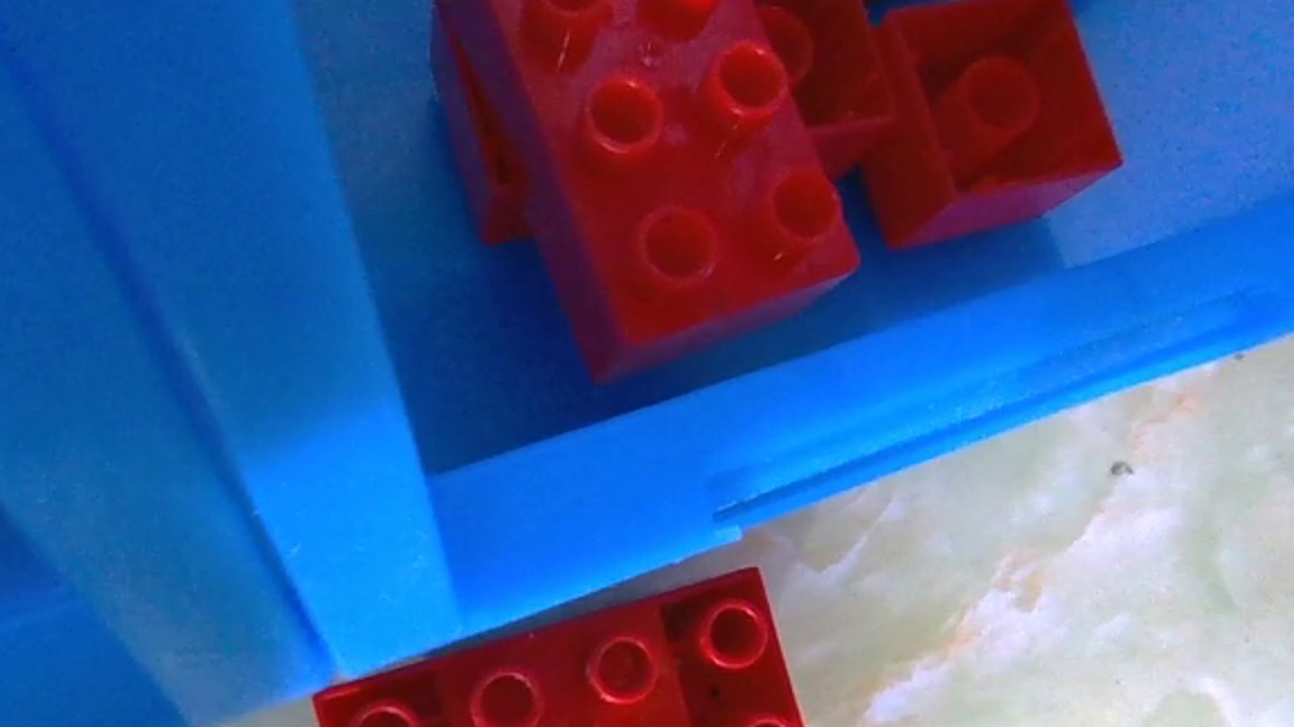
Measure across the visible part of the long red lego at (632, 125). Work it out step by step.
Actual span ≈ 3.2 cm
Opposite edges: (528, 168), (782, 64)
Apparent span = √((782 - 528)² + (168 - 64)²) = 274 px
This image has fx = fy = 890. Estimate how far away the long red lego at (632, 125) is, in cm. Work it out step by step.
Distance from the camera = focal length × actual span / apparent span = 890 × 3.2 / 274 = 10.4 cm
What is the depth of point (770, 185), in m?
0.100
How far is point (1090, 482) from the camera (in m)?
0.160
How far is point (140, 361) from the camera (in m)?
0.048
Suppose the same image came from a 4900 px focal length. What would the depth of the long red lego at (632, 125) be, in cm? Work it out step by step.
Distance from the camera = focal length × actual span / apparent span = 4900 × 3.2 / 274 = 57.2 cm
